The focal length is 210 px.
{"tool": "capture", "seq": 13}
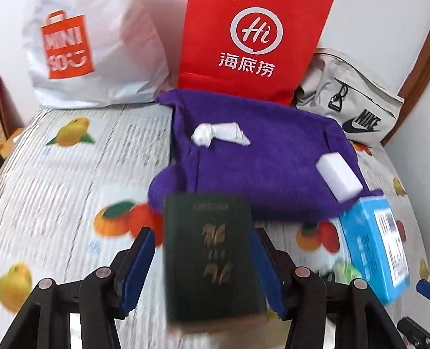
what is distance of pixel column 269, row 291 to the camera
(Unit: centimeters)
8.0 cm

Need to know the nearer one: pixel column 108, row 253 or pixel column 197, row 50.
pixel column 108, row 253

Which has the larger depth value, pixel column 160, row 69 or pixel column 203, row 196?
pixel column 160, row 69

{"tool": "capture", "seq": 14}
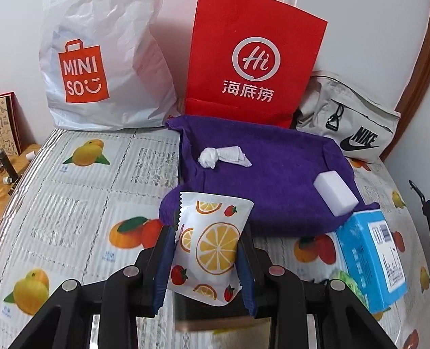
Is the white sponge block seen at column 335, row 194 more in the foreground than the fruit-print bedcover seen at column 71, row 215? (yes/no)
no

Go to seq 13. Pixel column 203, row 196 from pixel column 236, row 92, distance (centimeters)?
25.4 cm

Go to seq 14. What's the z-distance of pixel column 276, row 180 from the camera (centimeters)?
34.4 cm

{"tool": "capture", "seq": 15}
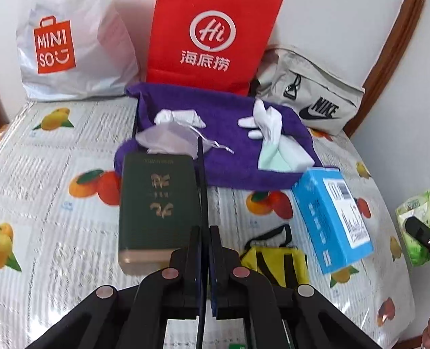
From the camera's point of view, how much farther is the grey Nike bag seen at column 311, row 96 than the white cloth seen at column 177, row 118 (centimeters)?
9.1 cm

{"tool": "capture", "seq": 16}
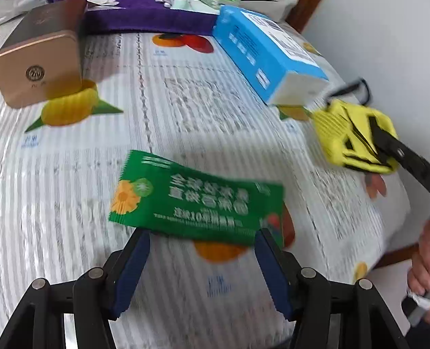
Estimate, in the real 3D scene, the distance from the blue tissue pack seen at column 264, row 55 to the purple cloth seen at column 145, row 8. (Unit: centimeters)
16.2 cm

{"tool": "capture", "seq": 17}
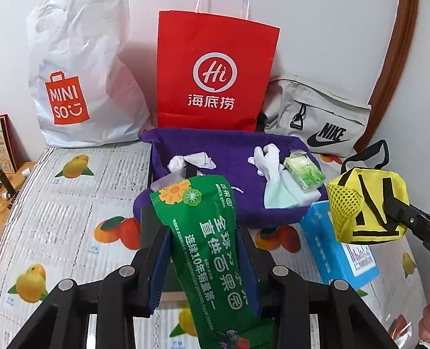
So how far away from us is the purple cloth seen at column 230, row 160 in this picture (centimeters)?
42.4 cm

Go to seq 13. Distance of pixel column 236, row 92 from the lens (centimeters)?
36.1 cm

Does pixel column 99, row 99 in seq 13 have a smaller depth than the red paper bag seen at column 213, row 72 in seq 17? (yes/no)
yes

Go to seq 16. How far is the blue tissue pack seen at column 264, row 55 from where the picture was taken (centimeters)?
19.2 cm

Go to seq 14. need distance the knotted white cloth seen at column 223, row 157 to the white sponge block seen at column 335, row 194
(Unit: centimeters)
20.1 cm

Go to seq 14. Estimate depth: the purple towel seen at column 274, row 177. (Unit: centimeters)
34.7 cm

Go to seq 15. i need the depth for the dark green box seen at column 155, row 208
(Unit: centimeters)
18.1 cm

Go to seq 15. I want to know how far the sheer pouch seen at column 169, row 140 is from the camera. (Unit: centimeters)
30.2 cm

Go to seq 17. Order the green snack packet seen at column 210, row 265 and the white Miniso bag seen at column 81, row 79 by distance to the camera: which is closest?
the green snack packet

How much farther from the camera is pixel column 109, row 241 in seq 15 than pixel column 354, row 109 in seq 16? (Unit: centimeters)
3.1 cm

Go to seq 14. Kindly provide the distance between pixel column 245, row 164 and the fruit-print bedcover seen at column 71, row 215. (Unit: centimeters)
28.1 cm

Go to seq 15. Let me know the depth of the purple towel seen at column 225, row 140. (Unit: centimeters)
36.0 cm

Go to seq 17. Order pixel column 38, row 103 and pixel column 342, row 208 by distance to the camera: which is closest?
pixel column 342, row 208

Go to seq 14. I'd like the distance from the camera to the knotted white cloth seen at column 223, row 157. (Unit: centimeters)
33.8 cm

